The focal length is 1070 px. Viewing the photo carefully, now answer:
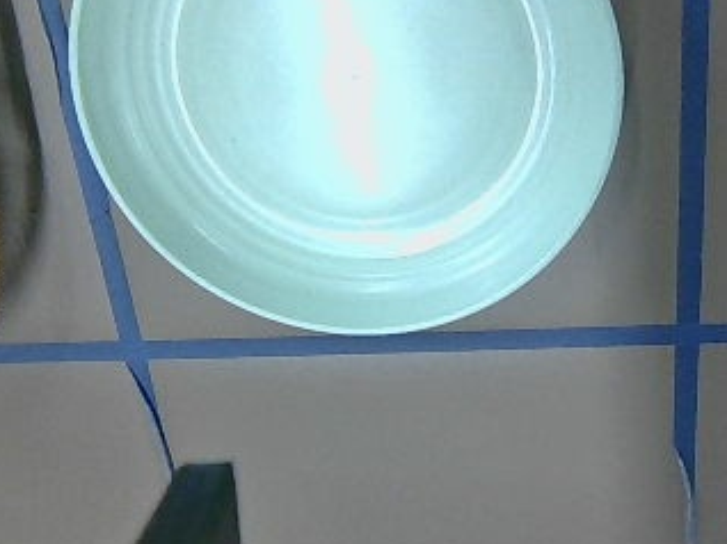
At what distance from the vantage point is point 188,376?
48.1cm

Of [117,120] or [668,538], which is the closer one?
[117,120]

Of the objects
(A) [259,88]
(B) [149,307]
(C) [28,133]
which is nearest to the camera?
(A) [259,88]

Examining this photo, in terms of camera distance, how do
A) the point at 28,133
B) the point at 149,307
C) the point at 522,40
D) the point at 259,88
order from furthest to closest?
the point at 149,307 > the point at 28,133 > the point at 259,88 > the point at 522,40

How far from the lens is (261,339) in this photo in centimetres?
46.5

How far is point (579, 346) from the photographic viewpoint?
17.45 inches

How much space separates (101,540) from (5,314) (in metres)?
0.127

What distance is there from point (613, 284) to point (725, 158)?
0.225 ft

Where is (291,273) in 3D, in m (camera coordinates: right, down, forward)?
(-0.028, 0.000, 0.429)

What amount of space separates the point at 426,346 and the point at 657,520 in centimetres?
13.7

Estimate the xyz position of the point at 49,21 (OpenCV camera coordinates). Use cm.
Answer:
(-11.7, -9.4, 41.2)

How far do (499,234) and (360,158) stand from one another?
61 millimetres

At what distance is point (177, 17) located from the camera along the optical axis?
393mm

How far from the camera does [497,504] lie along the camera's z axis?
1.605 feet

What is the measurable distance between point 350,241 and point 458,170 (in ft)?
0.172

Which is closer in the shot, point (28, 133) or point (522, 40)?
point (522, 40)

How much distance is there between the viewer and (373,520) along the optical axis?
1.653 feet

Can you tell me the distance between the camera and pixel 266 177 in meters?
0.419

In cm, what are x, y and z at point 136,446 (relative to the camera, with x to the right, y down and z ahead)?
(-10.2, 7.9, 50.4)

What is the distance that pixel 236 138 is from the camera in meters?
0.414

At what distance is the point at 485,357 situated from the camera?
1.487ft

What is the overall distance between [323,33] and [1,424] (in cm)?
24.6

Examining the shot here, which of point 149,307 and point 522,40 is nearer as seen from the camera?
point 522,40
